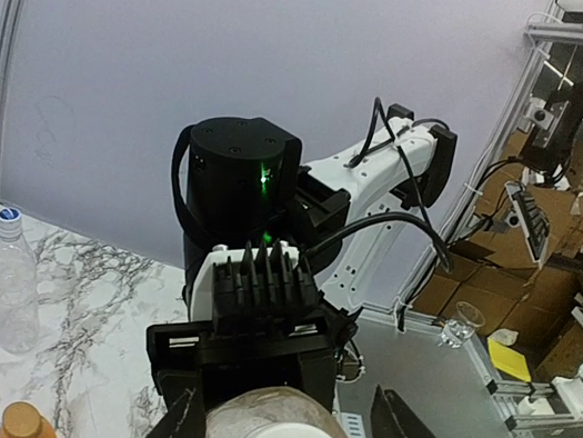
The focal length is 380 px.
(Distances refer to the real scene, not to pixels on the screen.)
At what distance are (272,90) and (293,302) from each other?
1.895ft

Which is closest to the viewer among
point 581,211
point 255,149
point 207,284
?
point 207,284

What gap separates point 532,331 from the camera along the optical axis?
2.56 meters

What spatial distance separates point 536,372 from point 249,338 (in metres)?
3.17

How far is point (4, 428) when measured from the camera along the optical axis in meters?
0.23

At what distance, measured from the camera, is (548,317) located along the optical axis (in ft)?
8.23

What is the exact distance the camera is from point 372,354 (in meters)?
0.72

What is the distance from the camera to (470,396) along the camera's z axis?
2.271 feet

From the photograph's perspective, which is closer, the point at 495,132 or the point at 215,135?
the point at 215,135

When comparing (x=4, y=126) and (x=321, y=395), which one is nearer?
(x=321, y=395)

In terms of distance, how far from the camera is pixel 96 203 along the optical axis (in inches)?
28.64

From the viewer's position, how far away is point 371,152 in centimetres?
36.3

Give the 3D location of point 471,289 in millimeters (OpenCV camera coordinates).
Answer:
(1223, 480, 2325)

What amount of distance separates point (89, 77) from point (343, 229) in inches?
23.83

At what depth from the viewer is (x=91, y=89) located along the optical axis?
2.054ft

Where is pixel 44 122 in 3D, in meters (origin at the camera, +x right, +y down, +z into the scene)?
(-0.512, -0.199, 0.646)

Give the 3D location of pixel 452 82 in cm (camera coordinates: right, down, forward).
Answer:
(31.3, -26.3, 65.1)

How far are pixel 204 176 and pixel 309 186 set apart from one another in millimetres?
120

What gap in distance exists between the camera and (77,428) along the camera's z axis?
0.36m

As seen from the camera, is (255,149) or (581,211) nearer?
(255,149)

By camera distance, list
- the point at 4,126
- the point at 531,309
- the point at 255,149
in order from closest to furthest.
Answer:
1. the point at 255,149
2. the point at 4,126
3. the point at 531,309

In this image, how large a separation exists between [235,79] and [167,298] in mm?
412

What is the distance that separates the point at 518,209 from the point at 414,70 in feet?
1.13
